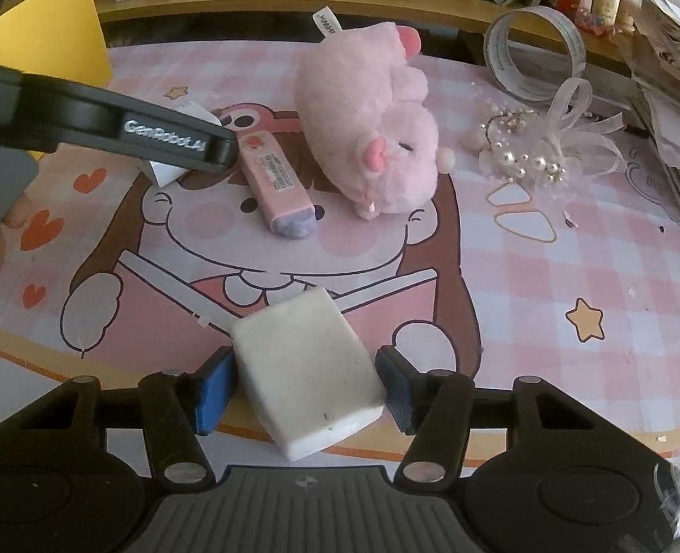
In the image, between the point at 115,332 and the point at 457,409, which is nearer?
the point at 457,409

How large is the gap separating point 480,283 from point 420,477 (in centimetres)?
15.4

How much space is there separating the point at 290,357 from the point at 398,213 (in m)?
0.10

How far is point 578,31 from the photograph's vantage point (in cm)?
25.0

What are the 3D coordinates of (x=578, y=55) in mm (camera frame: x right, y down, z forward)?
(197, -172, 249)

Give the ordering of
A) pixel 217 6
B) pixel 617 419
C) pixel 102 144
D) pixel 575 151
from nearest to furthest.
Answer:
pixel 102 144 < pixel 617 419 < pixel 575 151 < pixel 217 6

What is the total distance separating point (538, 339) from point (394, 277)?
0.260 feet

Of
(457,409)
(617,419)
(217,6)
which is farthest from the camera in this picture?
(217,6)

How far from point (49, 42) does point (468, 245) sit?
0.33 metres

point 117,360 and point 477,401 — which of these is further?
point 117,360

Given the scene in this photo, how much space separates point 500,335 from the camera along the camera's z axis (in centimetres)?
18.1

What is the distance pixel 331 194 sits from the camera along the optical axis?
0.740 feet

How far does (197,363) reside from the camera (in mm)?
167

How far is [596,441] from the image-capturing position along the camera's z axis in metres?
0.06

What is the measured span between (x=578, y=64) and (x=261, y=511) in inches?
13.74

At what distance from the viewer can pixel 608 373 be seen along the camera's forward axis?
0.17 meters

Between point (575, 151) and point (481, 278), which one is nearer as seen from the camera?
point (481, 278)

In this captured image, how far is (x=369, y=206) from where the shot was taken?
0.20 m

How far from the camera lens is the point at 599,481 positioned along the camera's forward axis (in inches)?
1.86

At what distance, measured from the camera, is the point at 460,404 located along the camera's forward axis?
0.09 m

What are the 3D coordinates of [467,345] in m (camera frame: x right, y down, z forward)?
(0.059, 0.032, 0.178)

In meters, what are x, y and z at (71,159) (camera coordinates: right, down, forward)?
(-0.197, -0.086, 0.243)

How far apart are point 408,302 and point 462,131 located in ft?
0.49
